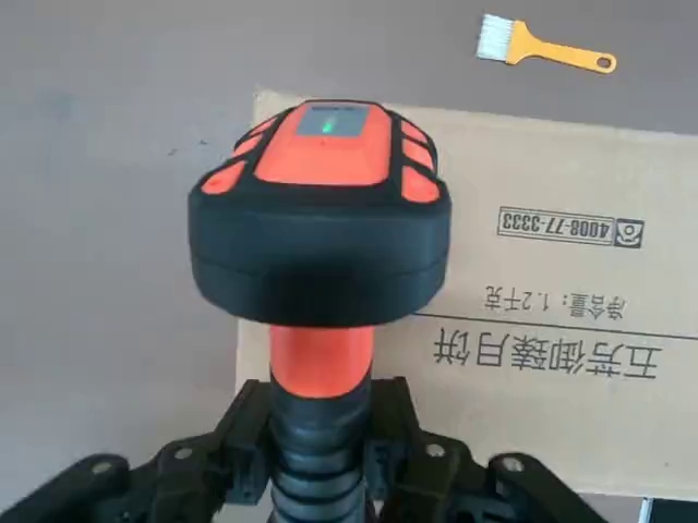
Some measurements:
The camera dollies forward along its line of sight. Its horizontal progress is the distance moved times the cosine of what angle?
86 degrees
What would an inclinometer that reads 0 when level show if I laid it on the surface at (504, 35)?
1 degree
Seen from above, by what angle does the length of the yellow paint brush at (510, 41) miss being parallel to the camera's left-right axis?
10 degrees
